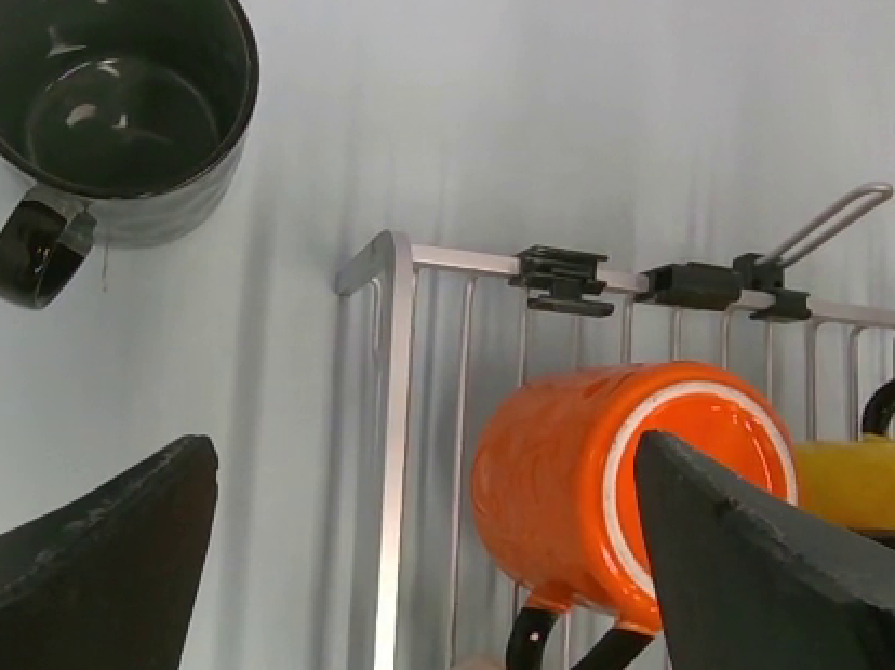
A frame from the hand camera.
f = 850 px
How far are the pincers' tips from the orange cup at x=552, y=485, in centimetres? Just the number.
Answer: 12.0
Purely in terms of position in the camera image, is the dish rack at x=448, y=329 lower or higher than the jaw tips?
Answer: higher
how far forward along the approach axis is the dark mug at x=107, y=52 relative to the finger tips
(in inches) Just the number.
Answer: 8.6
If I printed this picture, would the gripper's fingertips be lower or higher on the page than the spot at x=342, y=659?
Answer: higher
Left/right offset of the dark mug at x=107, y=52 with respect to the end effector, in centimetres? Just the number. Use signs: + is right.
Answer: -12.5
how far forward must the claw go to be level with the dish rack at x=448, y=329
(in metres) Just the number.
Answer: 0.163
